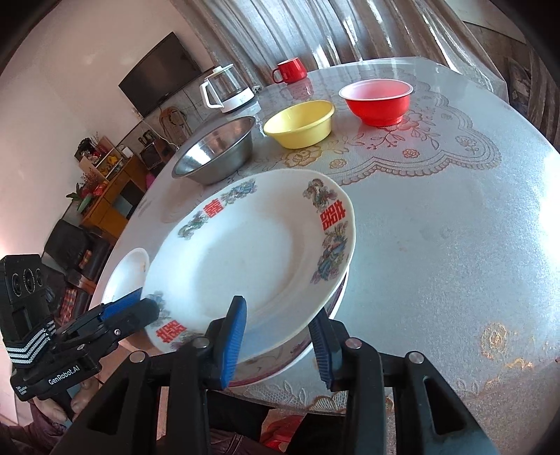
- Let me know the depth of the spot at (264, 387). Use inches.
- 5.4 in
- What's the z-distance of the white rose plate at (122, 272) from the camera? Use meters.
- 0.300 m
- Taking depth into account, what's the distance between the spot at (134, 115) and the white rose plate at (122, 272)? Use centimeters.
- 272.9 cm
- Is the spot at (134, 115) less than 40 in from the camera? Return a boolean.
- false
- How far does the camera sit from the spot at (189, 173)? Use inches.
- 11.9 in
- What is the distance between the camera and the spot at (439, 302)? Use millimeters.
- 116 mm
